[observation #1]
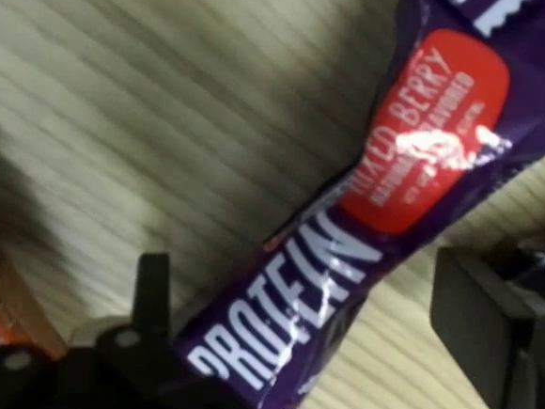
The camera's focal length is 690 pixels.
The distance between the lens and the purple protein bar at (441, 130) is 12.4 cm.
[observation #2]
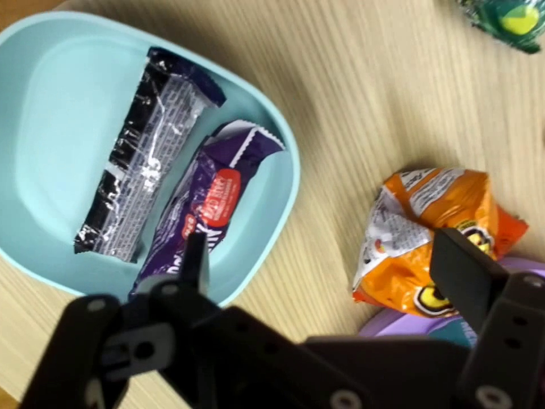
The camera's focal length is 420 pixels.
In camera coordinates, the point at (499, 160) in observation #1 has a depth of 12.5 cm.
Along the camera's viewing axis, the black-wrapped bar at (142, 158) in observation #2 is 23.9 cm out.
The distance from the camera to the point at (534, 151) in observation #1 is 12.5 cm.
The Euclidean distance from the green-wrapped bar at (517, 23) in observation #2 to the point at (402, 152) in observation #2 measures 8.6 cm.
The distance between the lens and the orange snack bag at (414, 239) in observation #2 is 23.2 cm.
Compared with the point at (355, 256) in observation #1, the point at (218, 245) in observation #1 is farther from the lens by 3.1 cm.
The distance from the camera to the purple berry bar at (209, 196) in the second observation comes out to 24.1 cm.
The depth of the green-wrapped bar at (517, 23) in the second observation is 19.9 cm.
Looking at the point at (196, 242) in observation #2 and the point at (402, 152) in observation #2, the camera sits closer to the point at (196, 242) in observation #2.
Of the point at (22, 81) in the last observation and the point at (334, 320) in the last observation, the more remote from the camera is the point at (334, 320) in the last observation.
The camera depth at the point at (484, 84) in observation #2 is 23.9 cm.
